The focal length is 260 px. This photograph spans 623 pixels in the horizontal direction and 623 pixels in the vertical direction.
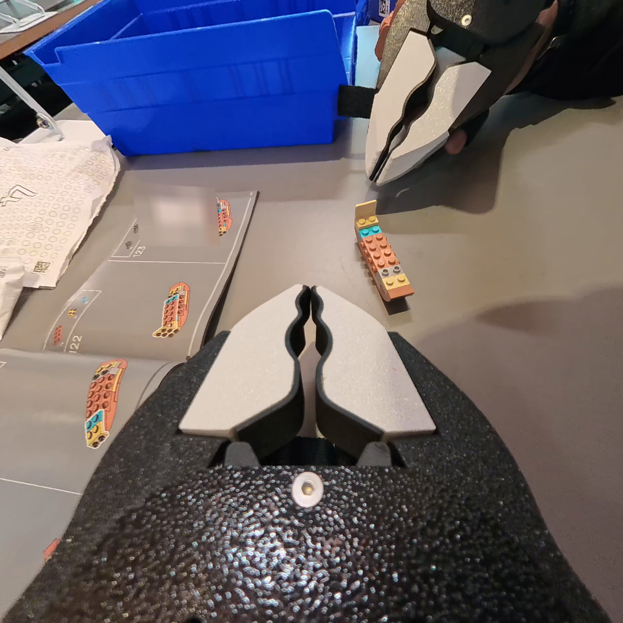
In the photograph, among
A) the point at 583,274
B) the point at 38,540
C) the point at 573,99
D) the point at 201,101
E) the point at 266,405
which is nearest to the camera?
the point at 266,405

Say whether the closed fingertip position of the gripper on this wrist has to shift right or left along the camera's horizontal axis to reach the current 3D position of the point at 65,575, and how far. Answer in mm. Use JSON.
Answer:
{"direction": "left", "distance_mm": 38}

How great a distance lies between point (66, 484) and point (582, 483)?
0.827ft

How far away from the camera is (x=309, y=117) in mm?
263

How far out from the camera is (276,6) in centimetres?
33.1

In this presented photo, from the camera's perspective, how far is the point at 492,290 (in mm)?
180

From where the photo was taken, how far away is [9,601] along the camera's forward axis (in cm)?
12.6

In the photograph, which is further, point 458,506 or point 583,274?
point 583,274

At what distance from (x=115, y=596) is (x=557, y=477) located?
177mm

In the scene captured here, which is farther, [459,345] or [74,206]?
[74,206]

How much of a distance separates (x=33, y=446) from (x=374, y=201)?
24.7cm

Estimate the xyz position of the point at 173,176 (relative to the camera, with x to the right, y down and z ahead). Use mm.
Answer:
(-155, -152, 294)

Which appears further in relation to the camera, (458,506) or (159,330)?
(159,330)

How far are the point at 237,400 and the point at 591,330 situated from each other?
0.210 meters

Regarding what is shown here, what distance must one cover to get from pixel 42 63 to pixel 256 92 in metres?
0.199

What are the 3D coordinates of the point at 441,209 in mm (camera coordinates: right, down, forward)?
(110, -86, 221)

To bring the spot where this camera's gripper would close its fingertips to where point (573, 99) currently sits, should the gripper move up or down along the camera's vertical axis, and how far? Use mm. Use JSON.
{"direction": "up", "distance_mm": 214}

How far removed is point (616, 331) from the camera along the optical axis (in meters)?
0.157

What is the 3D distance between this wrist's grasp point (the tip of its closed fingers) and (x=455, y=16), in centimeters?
20.4

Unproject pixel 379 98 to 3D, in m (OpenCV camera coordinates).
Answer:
(0.050, -0.156, 0.192)

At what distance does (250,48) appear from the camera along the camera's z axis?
21.5 centimetres

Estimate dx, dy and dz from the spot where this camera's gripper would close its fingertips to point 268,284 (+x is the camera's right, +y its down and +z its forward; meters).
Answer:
(-0.033, -0.010, 0.063)

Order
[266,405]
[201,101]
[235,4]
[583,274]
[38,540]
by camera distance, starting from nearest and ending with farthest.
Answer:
[266,405], [38,540], [583,274], [201,101], [235,4]

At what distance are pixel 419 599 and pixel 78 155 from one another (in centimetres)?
44.2

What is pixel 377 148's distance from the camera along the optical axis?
0.197m

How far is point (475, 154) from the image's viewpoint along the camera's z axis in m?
0.250

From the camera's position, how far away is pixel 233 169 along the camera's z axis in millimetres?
286
